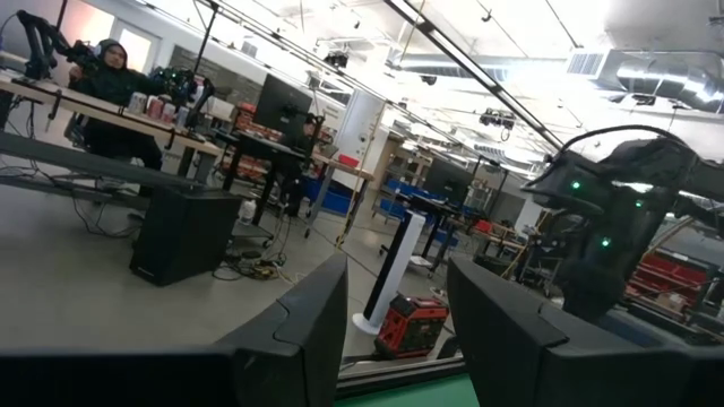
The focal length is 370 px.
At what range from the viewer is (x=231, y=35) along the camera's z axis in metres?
4.214

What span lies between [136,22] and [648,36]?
4.464 meters

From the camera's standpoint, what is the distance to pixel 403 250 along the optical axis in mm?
2238

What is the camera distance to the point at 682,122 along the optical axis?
357.6cm

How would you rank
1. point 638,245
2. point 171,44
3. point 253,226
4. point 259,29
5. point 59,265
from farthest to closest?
point 259,29 → point 171,44 → point 253,226 → point 59,265 → point 638,245

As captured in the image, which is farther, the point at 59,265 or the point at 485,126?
the point at 485,126

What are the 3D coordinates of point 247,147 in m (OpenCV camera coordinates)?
(-0.919, -0.459, 2.847)

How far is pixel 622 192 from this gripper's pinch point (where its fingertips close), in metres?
0.483

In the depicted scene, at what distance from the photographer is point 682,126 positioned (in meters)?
3.561

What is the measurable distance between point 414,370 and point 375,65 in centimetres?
470.2

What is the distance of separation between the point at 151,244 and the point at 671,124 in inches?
182.84

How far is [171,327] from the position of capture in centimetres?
163.3

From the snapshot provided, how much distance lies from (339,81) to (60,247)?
3.609 m

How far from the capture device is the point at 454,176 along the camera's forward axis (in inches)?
139.68

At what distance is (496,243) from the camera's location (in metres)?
3.756

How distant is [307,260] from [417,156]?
2.586 meters

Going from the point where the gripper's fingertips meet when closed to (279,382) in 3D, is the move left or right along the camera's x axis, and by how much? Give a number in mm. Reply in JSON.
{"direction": "left", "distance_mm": 21}

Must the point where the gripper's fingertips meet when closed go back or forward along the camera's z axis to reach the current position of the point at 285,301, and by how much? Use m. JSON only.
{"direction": "back", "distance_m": 0.035}

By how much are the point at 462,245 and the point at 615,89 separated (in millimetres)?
2377

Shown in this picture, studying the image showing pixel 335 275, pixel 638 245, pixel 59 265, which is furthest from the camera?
pixel 59 265

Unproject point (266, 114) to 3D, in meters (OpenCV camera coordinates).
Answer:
(-0.799, -0.742, 2.957)

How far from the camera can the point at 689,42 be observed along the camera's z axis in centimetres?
270.9

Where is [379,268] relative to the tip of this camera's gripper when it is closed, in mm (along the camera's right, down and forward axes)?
(124, 562, 3333)

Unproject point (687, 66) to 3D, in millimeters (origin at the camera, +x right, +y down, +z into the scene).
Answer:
(2353, -1027, 2649)

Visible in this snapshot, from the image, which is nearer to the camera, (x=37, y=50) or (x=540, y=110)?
(x=37, y=50)

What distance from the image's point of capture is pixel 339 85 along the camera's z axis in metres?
4.765

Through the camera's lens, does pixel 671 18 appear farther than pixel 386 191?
No
